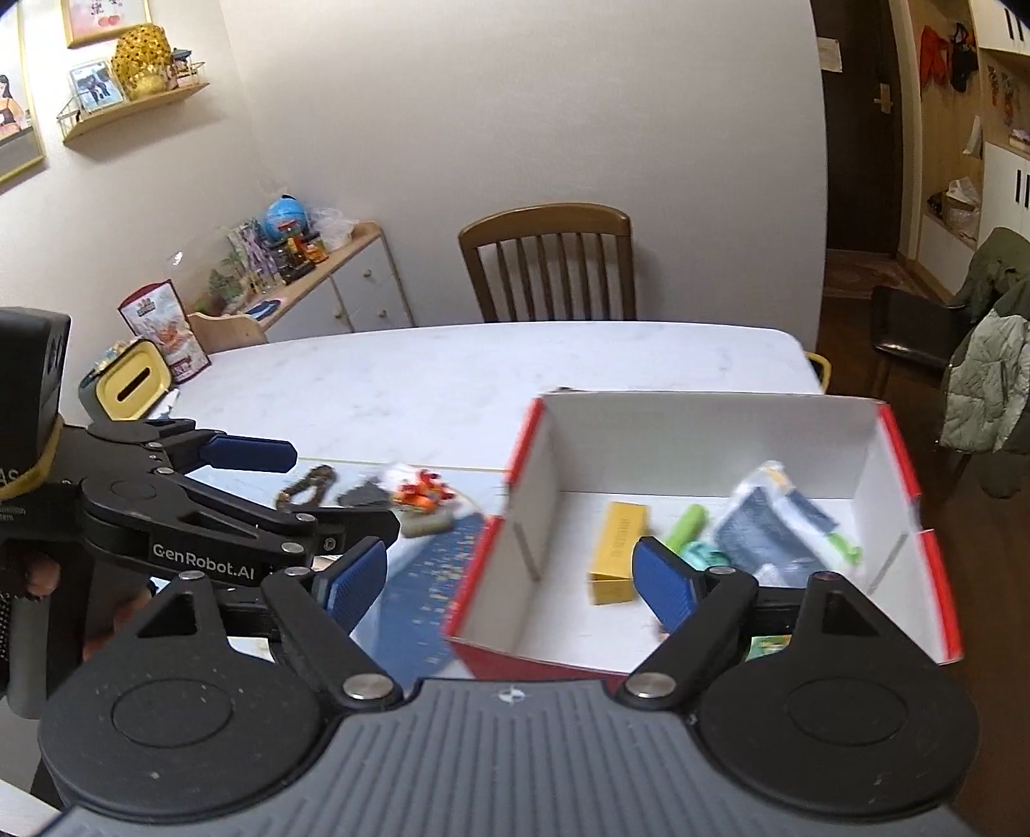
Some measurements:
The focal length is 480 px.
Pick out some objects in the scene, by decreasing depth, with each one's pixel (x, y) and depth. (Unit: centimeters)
1. blue globe: [287, 209], 124.1 cm
2. brown wooden chair: [552, 264], 123.1 cm
3. yellow black container: [126, 384], 74.2 cm
4. dark brown bracelet: [320, 478], 51.4 cm
5. red orange toy: [425, 494], 42.6 cm
6. green cylindrical object: [689, 526], 35.6 cm
7. white red box: [522, 608], 33.7 cm
8. yellow box: [610, 573], 32.3 cm
9. blue white plastic packet: [768, 530], 30.4 cm

